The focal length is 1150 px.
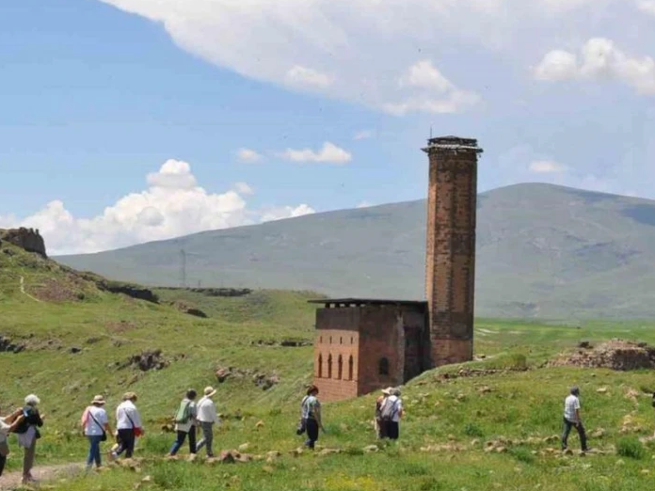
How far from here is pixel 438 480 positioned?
74.3ft

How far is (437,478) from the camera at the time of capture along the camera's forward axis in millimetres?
22942

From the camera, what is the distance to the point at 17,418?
22852 millimetres

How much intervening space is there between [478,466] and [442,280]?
37.3m

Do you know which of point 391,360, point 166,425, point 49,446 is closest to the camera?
point 49,446

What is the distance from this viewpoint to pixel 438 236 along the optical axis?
61895 millimetres

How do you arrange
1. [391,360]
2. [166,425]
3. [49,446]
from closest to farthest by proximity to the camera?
[49,446], [166,425], [391,360]

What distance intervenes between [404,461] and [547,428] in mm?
10209

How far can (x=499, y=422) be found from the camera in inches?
1363

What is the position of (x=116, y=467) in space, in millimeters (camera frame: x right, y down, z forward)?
(-4412, 4629, 23879)

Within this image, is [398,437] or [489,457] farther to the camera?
[398,437]

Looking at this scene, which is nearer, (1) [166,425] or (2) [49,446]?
(2) [49,446]

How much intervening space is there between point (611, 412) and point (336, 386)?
26836mm

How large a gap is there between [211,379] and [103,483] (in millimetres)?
58651

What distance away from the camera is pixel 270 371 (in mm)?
77620

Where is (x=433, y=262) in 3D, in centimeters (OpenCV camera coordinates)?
(573, 94, 6195)

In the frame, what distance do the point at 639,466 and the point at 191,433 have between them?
10438 mm

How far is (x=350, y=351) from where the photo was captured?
195 ft

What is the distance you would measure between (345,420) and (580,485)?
51.3 ft

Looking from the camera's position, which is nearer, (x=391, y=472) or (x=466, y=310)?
(x=391, y=472)

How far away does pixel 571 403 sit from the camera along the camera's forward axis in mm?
28691

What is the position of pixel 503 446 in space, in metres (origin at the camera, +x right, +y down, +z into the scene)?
(4.36, 4.97, 28.30)

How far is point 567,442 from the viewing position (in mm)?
29871
